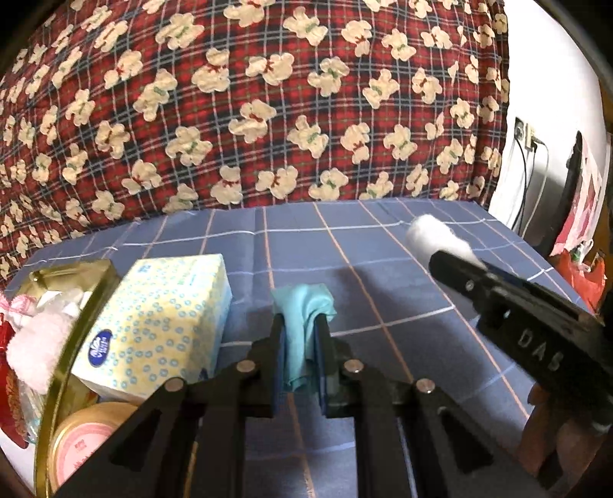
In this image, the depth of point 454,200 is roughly 470 mm.
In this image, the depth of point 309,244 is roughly 302 mm.
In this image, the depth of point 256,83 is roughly 275 mm.
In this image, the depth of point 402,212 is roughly 392 mm.
